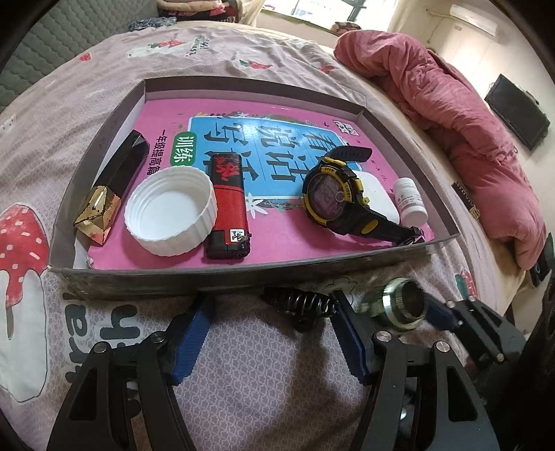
I'd like the real length of the black spring clip @ <298, 305>, please. [inches]
1.4
What depth would a depth sensor at the camera report for the watch @ <330, 194> (inches)?
4.9
I'm wondering how far the red lighter @ <227, 205> is from the white bottle @ <411, 201>. [inches]
6.1
Say how far the black-and-gold box @ <110, 187> is from the white case @ <376, 194>. [inches]
7.2
